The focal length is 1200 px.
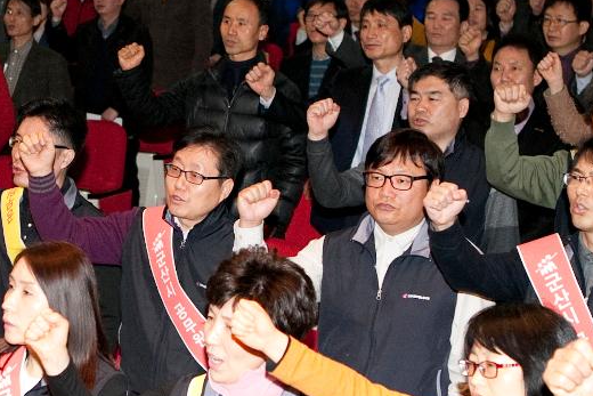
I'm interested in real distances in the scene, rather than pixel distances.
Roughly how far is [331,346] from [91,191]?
8.65ft

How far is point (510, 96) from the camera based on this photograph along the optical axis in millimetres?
4167

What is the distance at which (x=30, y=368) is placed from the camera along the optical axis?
2757mm

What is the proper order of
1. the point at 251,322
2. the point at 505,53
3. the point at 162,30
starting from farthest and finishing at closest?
1. the point at 162,30
2. the point at 505,53
3. the point at 251,322

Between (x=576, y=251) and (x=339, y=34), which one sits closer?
(x=576, y=251)

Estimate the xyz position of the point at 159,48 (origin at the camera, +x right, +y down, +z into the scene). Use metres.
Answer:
(-0.90, -0.98, 7.84)

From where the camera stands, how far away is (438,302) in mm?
3412

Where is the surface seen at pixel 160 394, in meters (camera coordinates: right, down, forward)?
(-0.33, 0.47, 2.89)

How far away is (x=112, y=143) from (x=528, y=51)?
6.67 feet

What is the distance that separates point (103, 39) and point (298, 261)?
3824 millimetres

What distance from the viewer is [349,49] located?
21.2 ft

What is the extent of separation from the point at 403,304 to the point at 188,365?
0.71 meters

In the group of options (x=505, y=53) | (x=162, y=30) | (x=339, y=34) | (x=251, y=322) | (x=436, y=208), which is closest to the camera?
(x=251, y=322)

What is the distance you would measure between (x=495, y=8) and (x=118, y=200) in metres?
3.11

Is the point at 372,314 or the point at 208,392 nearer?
the point at 208,392

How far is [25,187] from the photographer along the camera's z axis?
389 cm

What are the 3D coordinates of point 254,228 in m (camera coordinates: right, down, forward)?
(-0.13, 0.10, 3.72)

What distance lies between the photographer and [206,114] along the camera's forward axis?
515cm

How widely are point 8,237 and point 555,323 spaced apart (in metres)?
2.09

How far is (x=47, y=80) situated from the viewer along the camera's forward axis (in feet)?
21.4

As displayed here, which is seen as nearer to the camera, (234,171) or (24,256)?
(24,256)

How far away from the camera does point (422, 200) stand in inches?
138

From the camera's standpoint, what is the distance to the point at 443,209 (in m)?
3.33
